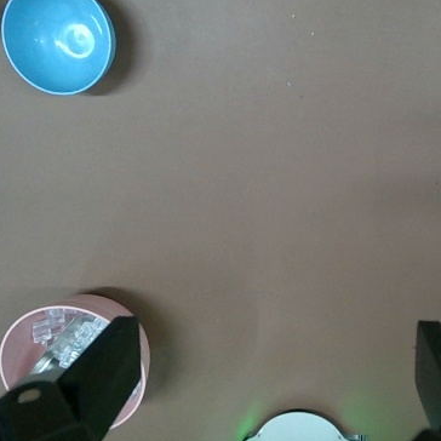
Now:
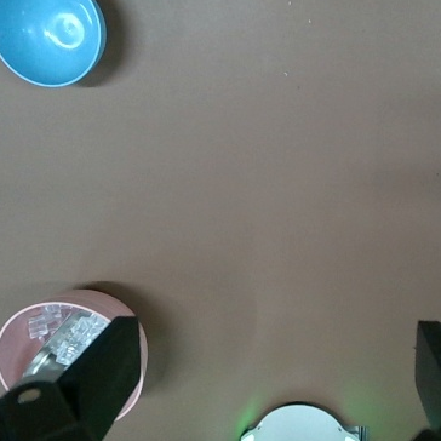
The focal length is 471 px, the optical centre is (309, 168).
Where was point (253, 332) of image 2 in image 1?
[254, 338]
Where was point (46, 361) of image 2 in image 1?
[49, 366]
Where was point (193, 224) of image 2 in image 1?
[196, 230]
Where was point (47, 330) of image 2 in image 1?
[51, 334]
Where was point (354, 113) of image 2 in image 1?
[355, 122]
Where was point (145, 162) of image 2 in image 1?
[151, 169]
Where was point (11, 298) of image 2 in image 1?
[15, 303]
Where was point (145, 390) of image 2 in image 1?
[147, 397]
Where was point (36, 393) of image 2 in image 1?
on the gripper
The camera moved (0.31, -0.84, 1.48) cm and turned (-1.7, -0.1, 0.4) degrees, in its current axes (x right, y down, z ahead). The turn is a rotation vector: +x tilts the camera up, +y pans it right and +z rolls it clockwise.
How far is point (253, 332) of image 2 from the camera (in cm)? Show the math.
Same point in image 1: (254, 338)
Lens distortion: small
Corrected for the turn = (254, 338) rotated by (1.7, 0.1, -0.4) degrees = (257, 323)
Shift in y = 323 − 332 = -9 px, too small to triangulate
Estimated depth ≈ 69.2 cm
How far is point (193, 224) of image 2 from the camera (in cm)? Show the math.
Same point in image 1: (196, 230)
Lens distortion: small
Corrected for the turn = (196, 230) rotated by (1.7, 0.1, -0.4) degrees = (198, 217)
Shift in y = 217 − 224 = -7 px, too small to triangulate
Estimated depth ≈ 65.2 cm
